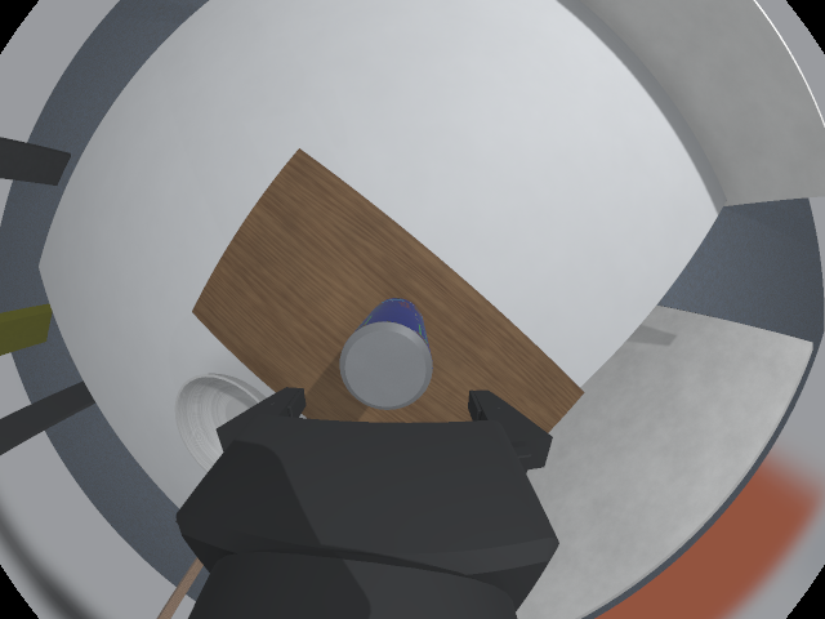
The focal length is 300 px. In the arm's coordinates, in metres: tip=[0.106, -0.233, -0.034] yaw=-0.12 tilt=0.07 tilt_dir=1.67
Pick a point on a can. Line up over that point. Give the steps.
Can: pixel (388, 356)
Where the gripper would land: (388, 382)
Offset right in the picture ≈ 0.000 m
Offset up in the picture ≈ 0.014 m
Picture right, in the arm's axes = (cos(yaw), sin(yaw)) = (cos(-0.12), sin(-0.12)) = (0.993, -0.120)
Picture up, in the arm's axes = (-sin(yaw), cos(yaw)) = (0.120, 0.993)
Move = offset right × picture right + offset up × picture up = 0.000 × (0.993, -0.120) + 0.014 × (0.120, 0.993) = (0.002, 0.014) m
Goal = tip + move = (0.106, -0.233) + (0.002, 0.014) = (0.108, -0.219) m
Length of the move = √(0.002² + 0.014²) = 0.014 m
Lined up before the move (within 0.02 m)? 0.014 < 0.02, so yes
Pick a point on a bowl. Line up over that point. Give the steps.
Bowl: pixel (210, 412)
Where the gripper would land: (388, 382)
Offset right in the picture ≈ -0.233 m
Offset up in the picture ≈ -0.107 m
Picture right, in the arm's axes = (cos(yaw), sin(yaw)) = (cos(-0.12), sin(-0.12)) = (0.993, -0.120)
Picture up, in the arm's axes = (-sin(yaw), cos(yaw)) = (0.120, 0.993)
Move = offset right × picture right + offset up × picture up = -0.233 × (0.993, -0.120) + (-0.107) × (0.120, 0.993) = (-0.244, -0.078) m
Goal = tip + move = (0.106, -0.233) + (-0.244, -0.078) = (-0.138, -0.311) m
Length of the move = √((-0.244)² + (-0.078)²) = 0.256 m
Lined up before the move (within 0.02 m)? 0.256 ≥ 0.02, so no
